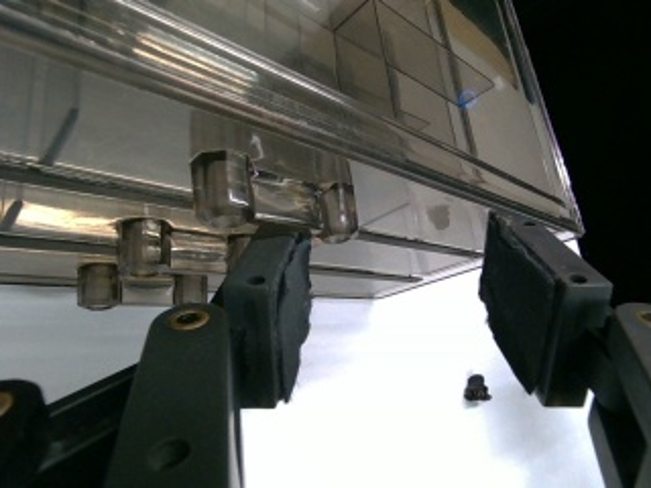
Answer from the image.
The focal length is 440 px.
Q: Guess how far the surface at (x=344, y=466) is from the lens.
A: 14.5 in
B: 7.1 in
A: B
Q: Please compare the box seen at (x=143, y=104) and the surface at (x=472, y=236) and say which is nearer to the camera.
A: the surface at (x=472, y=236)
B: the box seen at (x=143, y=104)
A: B
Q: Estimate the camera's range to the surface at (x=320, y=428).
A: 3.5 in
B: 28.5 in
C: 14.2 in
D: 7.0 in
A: D
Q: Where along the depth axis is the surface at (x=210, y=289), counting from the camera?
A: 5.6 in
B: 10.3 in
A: A
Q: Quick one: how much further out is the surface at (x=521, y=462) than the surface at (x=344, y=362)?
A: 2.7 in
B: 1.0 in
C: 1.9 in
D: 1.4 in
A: A
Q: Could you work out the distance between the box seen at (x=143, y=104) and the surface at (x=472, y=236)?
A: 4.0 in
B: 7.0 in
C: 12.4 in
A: A
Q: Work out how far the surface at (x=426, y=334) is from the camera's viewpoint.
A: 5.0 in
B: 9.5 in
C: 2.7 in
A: B
